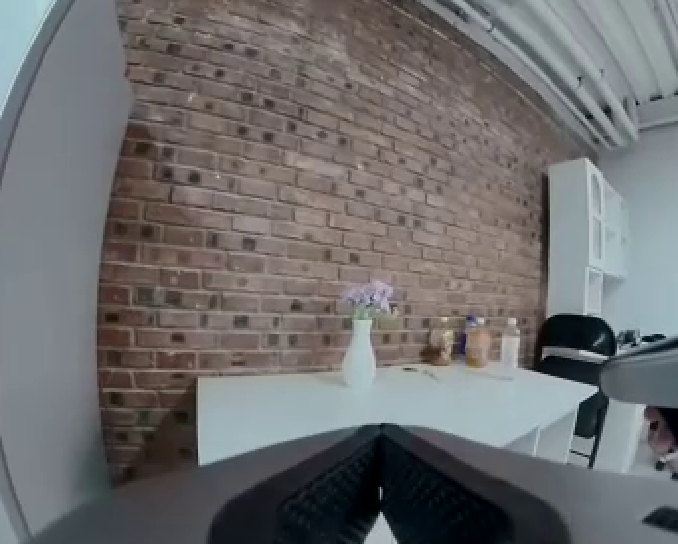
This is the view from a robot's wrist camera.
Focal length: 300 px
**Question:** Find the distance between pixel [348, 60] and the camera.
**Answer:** The camera is 106.7 centimeters from pixel [348, 60].

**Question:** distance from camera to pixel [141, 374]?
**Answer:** That's 77.5 centimeters.

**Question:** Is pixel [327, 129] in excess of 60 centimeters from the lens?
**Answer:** yes

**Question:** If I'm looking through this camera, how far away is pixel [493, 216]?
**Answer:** Approximately 141.7 centimeters.

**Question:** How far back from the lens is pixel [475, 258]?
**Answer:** Roughly 135.0 centimeters.

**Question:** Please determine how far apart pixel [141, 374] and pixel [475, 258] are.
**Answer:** Best guess: 140.9 centimeters.

